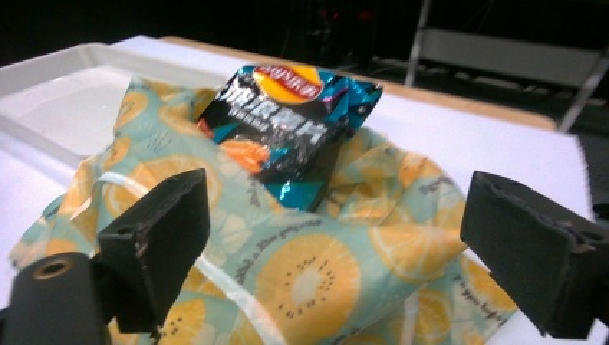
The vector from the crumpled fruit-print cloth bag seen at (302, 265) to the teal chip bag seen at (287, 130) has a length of 12 centimeters.
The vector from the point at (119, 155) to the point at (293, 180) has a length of 12 centimeters.
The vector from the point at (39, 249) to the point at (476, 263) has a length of 31 centimeters.
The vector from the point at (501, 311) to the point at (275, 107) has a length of 22 centimeters.
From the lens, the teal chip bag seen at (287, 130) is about 24 centimeters away.
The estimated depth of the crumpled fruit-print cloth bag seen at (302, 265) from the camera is 14 centimeters.
